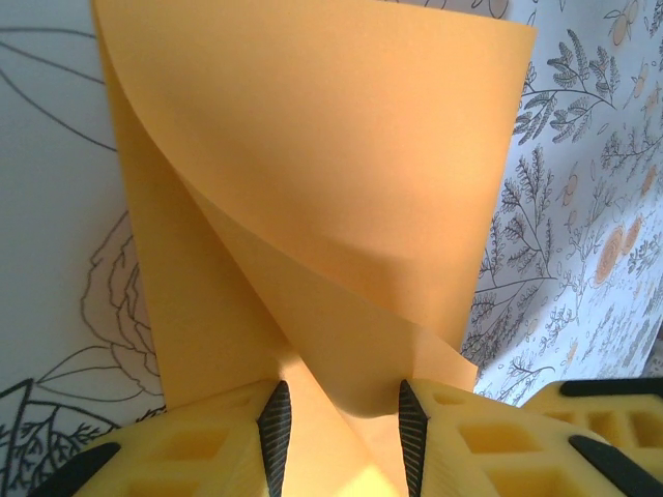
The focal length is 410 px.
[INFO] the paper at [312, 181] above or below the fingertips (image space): above
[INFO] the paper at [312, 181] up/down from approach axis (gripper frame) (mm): 49 up
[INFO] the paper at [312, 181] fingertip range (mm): 50
